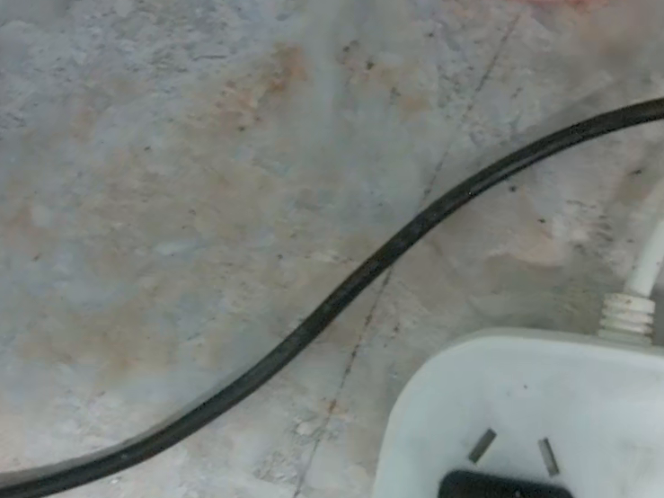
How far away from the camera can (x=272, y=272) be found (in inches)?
6.31

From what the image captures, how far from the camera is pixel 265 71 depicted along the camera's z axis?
163mm

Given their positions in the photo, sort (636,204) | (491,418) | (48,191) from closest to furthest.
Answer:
(491,418), (636,204), (48,191)

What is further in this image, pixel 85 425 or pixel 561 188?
pixel 85 425

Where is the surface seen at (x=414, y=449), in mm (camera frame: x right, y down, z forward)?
(16, 36, 117)

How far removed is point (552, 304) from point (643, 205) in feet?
0.104

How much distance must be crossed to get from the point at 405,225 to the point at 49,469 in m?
0.107

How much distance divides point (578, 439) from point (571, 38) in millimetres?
90

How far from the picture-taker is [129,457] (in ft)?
0.551

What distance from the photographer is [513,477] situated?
4.33 inches

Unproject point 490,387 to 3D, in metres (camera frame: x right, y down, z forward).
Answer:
(0.030, 0.025, 0.112)

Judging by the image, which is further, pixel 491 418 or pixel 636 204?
pixel 636 204

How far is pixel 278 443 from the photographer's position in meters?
0.158

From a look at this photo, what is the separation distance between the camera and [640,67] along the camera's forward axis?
0.134 meters

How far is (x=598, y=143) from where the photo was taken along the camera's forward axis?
0.448 ft

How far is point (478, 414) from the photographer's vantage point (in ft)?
0.370

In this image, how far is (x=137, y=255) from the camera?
0.171m

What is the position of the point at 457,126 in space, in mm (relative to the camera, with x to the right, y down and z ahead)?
(31, -28, 147)

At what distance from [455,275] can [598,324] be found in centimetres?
3.7

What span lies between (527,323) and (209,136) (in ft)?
0.299

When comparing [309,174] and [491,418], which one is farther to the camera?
[309,174]

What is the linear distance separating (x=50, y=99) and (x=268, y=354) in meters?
0.083

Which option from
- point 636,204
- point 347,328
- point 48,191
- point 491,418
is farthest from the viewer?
point 48,191
